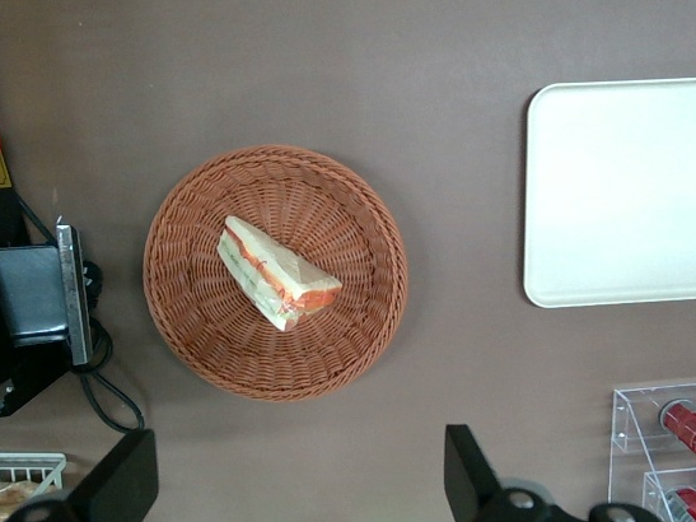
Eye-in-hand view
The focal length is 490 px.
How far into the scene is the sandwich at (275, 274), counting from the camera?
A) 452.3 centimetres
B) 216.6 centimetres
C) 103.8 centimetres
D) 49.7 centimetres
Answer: D) 49.7 centimetres
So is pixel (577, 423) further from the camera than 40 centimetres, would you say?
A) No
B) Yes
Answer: B) Yes
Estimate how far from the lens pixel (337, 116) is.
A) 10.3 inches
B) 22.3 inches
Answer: B) 22.3 inches
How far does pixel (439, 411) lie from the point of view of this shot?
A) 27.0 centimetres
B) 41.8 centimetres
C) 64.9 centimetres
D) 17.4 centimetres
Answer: C) 64.9 centimetres
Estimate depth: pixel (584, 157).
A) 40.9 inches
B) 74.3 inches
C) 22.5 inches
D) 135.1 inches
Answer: C) 22.5 inches
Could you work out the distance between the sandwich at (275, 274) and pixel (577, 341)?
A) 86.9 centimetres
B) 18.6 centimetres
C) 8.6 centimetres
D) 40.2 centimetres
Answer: D) 40.2 centimetres
